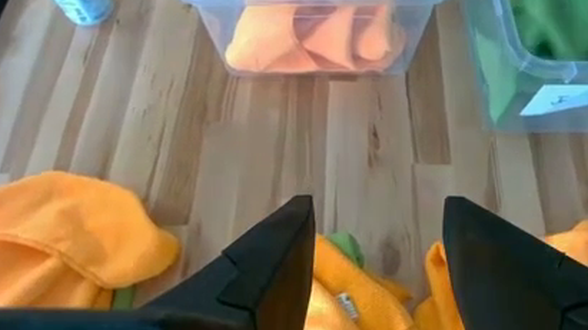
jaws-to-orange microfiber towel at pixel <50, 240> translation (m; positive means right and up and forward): (-0.26, -0.16, 0.24)
